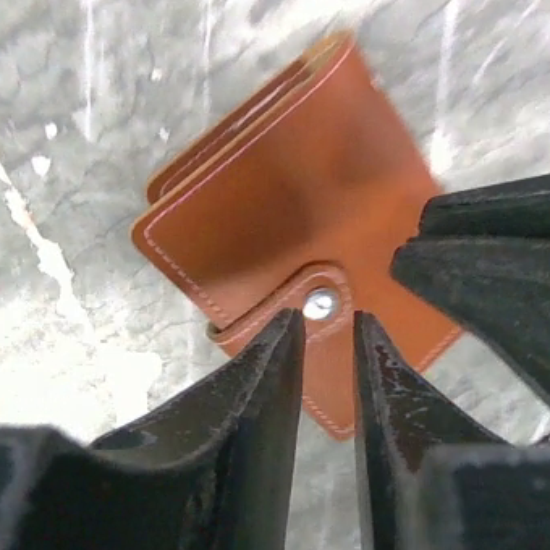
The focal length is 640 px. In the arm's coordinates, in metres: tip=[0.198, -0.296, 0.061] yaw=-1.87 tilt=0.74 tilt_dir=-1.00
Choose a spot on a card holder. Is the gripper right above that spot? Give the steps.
Card holder: pixel (287, 209)
Going straight down, the gripper lands at: (299, 282)
Error right in the image ≈ -0.002 m
Error up in the image ≈ 0.020 m
Image right, in the arm's axes = (cos(yaw), sin(yaw)) = (cos(-1.87), sin(-1.87)) = (-0.295, -0.956)
Image up, in the arm's axes = (-sin(yaw), cos(yaw)) = (0.956, -0.295)
Move = error right × image right + error up × image up = -0.002 × (-0.295, -0.956) + 0.020 × (0.956, -0.295) = (0.020, -0.004) m
New position = tip + move = (0.198, -0.296) + (0.020, -0.004) = (0.218, -0.300) m
Length of the move = √(0.020² + (-0.004)²) = 0.02040 m
Lined up (within 0.02 m)? 0.02040 ≥ 0.02, so no
